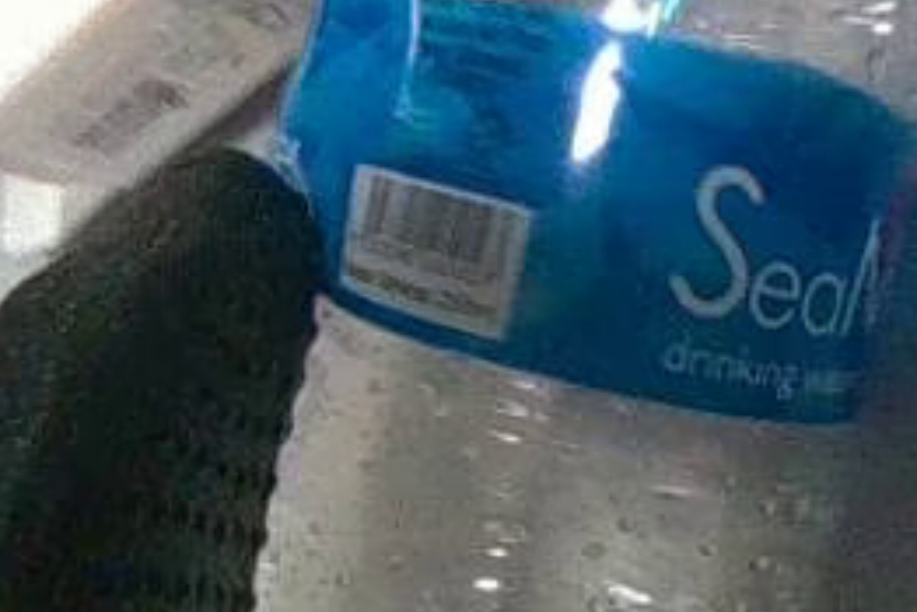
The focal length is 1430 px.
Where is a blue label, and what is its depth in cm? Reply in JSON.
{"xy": [572, 197], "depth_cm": 9.5}
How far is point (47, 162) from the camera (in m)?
0.18
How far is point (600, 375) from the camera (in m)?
0.10
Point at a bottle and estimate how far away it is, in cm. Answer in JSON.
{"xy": [603, 106], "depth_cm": 9.5}
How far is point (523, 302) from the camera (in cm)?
9.6
